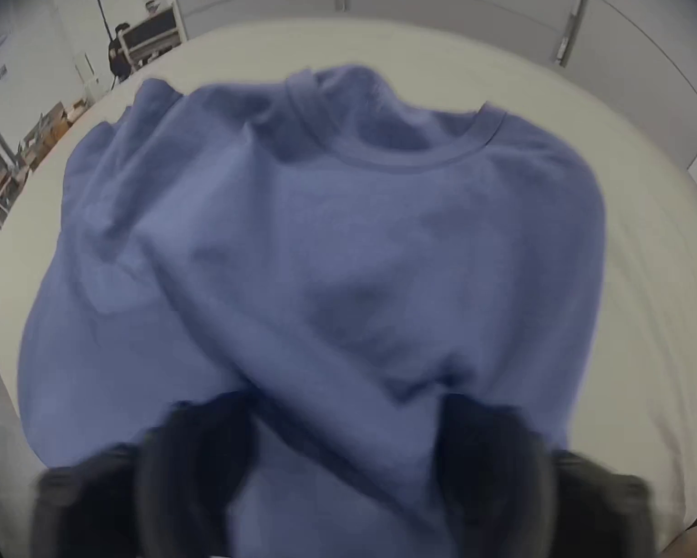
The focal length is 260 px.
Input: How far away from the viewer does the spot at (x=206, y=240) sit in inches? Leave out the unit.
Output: 5.7
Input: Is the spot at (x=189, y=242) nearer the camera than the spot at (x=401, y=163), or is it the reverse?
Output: spot at (x=189, y=242)
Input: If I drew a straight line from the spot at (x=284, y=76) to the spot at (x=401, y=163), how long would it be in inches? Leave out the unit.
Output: 5.6
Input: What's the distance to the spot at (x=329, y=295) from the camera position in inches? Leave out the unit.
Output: 5.7
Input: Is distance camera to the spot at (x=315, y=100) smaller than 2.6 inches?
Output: No
